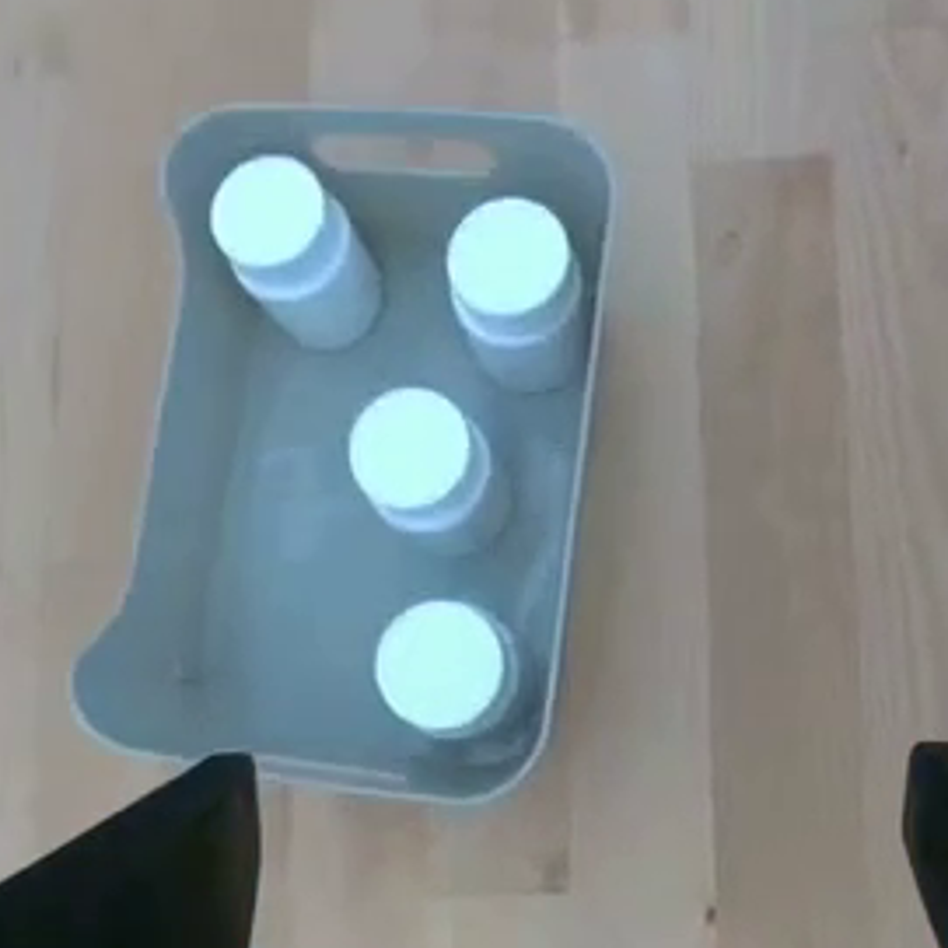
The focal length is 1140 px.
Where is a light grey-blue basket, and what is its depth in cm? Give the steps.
Pixel: (260, 610)
Edges: (160, 407), (581, 477)
Apparent size = sqrt((581 - 160)**2 + (477 - 407)**2) = 427 px
Real size ~ 14.1 cm
Depth = focal length * real size / apparent size = 1140 * 14.1 / 427 = 37.6 cm
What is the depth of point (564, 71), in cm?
41.1
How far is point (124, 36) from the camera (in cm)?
44.1
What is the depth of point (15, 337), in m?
0.427
